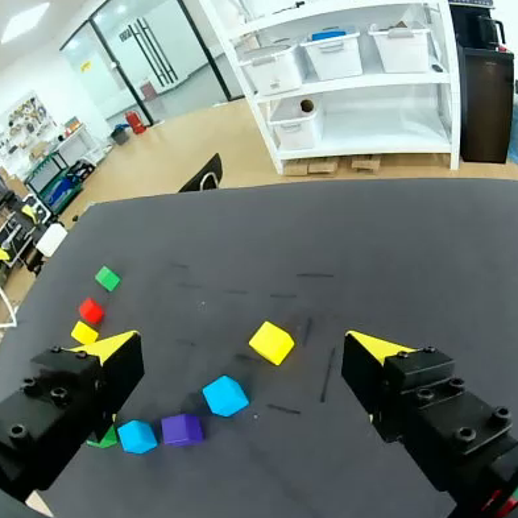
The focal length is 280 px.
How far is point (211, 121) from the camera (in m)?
3.093
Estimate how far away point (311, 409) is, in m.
0.223
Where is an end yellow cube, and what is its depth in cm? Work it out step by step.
Pixel: (270, 342)
Opposite edges: (261, 357), (282, 329)
Apparent size = √((282 − 261)² + (357 − 329)²) = 35 px
Actual size ≈ 3.4 cm
Distance = focal length × actual size ÷ apparent size = 280 × 3.4 ÷ 35 = 27.2 cm
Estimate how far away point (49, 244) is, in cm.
204.3
